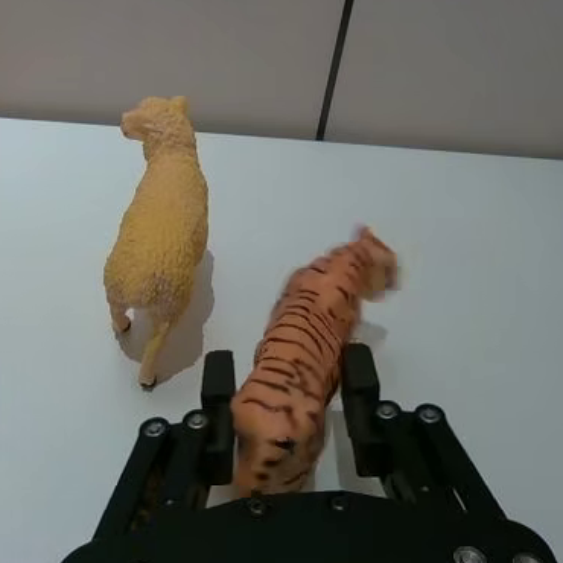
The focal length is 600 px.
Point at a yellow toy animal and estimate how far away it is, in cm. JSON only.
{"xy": [159, 250], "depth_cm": 17.3}
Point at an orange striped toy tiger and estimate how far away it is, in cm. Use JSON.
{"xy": [280, 402], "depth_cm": 15.3}
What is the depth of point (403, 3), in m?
0.289
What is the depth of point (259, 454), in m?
0.150
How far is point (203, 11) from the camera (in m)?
0.285
